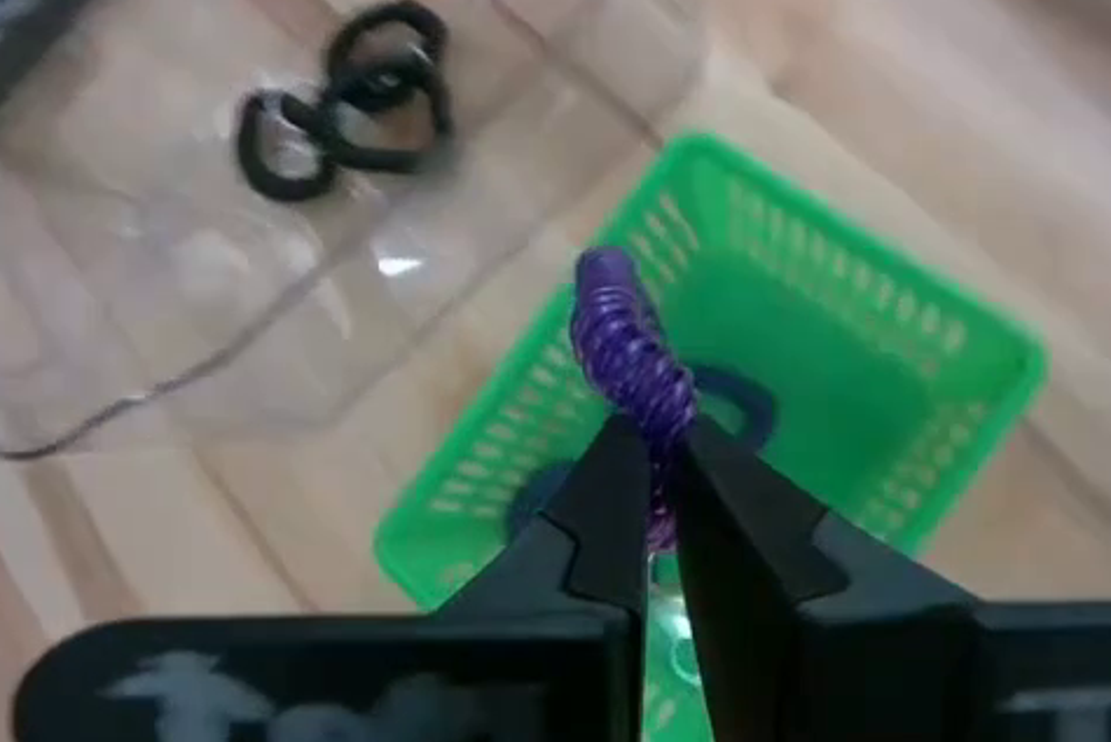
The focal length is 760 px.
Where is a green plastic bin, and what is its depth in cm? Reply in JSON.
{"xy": [901, 373], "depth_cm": 23.7}
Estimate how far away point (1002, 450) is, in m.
0.230
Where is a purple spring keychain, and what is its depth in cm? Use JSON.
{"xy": [637, 375], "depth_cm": 10.2}
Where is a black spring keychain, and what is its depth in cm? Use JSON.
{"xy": [377, 83], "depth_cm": 30.4}
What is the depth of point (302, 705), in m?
0.036
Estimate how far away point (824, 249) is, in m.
0.214
